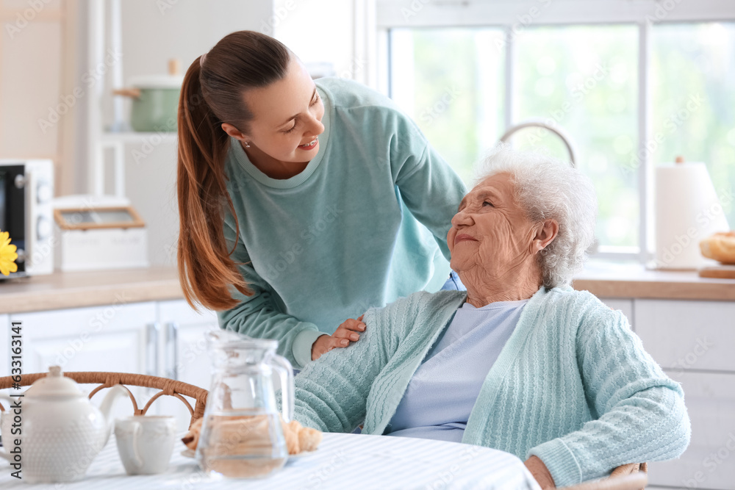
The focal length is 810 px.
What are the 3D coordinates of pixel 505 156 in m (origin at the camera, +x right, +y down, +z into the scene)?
(0.27, -0.17, 1.60)

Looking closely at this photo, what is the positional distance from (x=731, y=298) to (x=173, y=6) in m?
2.26

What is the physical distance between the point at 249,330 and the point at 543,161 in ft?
2.29

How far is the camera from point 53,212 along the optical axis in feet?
9.36

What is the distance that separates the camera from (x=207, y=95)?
1.47 m

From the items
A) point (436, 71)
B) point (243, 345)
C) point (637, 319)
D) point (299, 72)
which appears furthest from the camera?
point (436, 71)

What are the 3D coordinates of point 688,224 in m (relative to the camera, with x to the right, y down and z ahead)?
(1.05, -0.07, 2.67)

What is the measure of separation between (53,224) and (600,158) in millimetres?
2168

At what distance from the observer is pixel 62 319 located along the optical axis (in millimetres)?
2291

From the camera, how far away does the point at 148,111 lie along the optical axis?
9.68 feet

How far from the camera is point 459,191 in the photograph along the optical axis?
170cm

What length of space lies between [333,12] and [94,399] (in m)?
1.88

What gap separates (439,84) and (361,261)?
2048 millimetres

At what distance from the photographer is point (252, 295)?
1.76 meters

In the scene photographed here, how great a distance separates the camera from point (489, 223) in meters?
1.51

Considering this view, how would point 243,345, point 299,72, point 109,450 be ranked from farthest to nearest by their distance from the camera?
point 299,72 → point 109,450 → point 243,345

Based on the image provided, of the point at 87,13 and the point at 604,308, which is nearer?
the point at 604,308

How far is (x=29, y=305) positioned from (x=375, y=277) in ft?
3.41

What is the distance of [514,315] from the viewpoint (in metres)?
1.47

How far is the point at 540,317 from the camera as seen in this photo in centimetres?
142

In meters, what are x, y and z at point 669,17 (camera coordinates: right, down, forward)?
(1.21, -0.91, 3.26)

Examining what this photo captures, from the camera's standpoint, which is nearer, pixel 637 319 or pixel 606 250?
pixel 637 319
